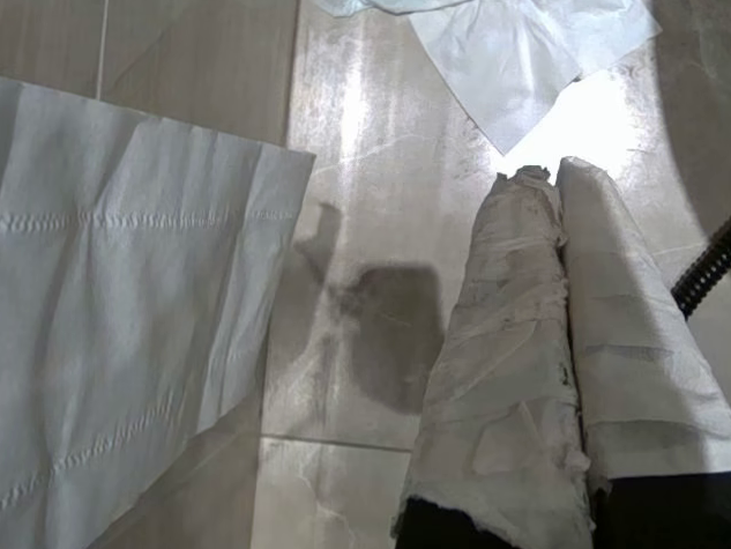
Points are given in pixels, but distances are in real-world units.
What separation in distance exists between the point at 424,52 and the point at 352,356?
243 mm

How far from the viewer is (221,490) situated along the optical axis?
0.546 m

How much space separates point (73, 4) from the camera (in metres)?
0.307

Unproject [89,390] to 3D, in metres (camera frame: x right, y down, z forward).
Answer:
(-0.059, 0.025, 0.175)

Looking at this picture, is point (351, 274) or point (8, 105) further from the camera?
point (351, 274)

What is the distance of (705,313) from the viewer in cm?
55.5

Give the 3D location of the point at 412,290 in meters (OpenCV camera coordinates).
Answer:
(0.039, 0.013, 0.584)

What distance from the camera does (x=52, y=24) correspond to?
11.69 inches

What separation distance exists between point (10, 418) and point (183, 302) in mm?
67

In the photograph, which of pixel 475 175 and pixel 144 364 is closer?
pixel 144 364

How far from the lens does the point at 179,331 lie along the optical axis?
215 mm

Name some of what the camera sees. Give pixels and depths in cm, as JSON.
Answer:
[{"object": "crumpled tissue", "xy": [478, 0], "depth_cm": 55.6}]

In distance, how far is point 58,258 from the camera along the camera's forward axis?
154 mm

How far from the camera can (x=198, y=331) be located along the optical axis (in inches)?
9.04

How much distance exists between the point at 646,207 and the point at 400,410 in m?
0.249

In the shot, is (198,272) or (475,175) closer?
(198,272)

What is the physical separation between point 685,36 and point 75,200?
519 millimetres

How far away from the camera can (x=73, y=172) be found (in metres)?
0.153
